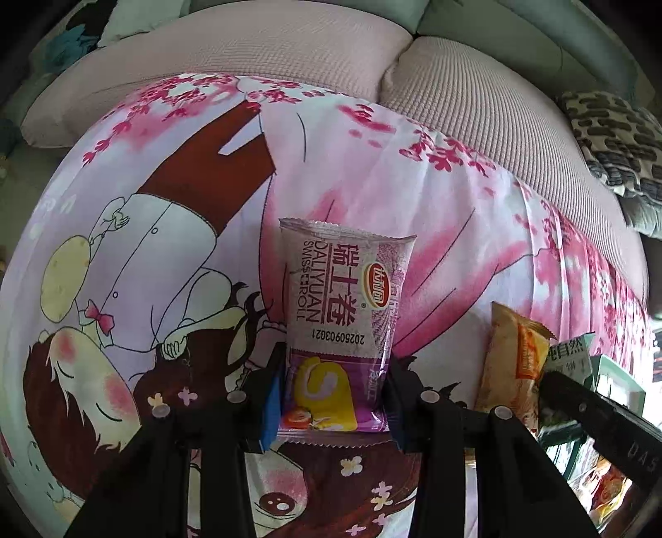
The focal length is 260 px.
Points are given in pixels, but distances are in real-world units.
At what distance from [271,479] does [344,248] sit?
122 millimetres

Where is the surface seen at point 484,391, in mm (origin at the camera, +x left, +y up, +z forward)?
(-92, -64, 122)

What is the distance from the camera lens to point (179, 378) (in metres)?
0.109

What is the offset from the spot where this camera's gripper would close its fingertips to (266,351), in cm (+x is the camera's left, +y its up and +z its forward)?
(3.1, 0.2, -1.1)

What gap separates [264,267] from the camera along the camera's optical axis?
0.127 meters

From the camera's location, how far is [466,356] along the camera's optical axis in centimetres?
13.2

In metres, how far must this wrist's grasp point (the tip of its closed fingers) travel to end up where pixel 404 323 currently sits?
0.044

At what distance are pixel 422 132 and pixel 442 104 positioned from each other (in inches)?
4.13

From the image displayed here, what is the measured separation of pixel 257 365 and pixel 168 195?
117 mm

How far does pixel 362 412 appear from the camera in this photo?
0.296 ft

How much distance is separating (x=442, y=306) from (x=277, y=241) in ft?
0.330

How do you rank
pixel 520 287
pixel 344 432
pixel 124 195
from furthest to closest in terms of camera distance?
pixel 520 287, pixel 124 195, pixel 344 432

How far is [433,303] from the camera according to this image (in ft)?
0.456

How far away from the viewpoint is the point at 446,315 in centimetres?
13.8

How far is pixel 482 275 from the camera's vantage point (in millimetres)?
148

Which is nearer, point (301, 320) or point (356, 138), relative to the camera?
point (301, 320)

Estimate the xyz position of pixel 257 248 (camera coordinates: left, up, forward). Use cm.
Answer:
(3.8, 1.9, 12.8)

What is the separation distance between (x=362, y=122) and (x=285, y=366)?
7.36 inches

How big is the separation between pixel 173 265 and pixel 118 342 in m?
0.057

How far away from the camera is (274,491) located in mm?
100

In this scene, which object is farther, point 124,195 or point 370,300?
point 124,195

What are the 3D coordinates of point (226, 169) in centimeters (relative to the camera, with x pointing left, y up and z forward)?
(6.5, 7.3, 13.9)

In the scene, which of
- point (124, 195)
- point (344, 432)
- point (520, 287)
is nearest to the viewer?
point (344, 432)

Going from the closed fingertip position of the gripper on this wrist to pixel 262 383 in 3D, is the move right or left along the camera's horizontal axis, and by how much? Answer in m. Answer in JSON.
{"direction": "left", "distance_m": 0.025}

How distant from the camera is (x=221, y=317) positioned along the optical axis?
0.118m

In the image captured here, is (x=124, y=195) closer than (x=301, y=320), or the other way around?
(x=301, y=320)

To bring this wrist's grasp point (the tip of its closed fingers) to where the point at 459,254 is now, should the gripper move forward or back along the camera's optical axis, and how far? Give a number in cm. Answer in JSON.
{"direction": "forward", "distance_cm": 1.9}
